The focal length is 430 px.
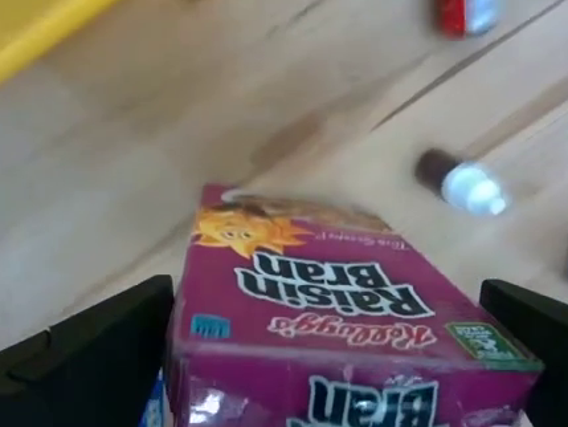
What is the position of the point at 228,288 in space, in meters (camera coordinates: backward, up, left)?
(-0.091, -0.016, 0.012)

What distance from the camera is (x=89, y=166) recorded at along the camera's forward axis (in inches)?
6.60

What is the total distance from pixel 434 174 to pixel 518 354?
12.6 centimetres

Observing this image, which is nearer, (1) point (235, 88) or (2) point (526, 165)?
(1) point (235, 88)

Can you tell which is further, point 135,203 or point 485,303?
point 135,203

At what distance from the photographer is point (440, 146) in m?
0.196

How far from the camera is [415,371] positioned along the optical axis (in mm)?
73

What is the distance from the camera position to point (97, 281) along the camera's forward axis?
0.616 feet

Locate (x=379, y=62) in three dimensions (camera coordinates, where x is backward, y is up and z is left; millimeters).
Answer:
(-175, 61, -39)

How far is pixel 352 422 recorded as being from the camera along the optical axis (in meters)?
0.073

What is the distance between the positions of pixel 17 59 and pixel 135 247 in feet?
0.324

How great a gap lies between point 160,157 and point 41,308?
0.087 meters

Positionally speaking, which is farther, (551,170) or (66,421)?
(551,170)

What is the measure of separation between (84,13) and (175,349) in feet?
0.263

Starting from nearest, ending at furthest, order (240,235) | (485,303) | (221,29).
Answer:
(485,303)
(240,235)
(221,29)

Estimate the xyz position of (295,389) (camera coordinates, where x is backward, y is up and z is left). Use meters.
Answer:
(-0.071, -0.029, -0.002)

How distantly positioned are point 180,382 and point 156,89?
4.81 inches

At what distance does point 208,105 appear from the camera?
0.168 m

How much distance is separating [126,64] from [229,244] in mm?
84

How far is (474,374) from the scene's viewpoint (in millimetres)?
74

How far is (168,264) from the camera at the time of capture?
19.2 centimetres

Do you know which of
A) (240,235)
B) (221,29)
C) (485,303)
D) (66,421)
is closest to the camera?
(66,421)

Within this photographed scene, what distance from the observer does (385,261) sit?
0.121 meters
